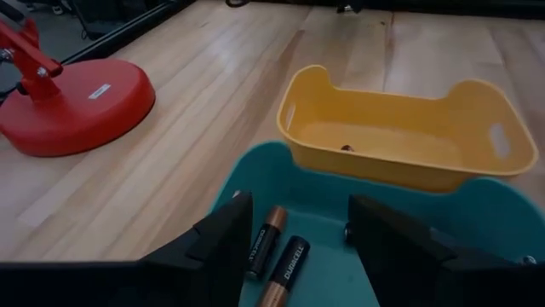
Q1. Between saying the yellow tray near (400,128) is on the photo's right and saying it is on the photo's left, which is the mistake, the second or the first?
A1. the second

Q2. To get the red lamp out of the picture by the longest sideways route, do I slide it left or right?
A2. right

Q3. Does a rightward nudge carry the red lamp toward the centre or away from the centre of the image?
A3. toward the centre

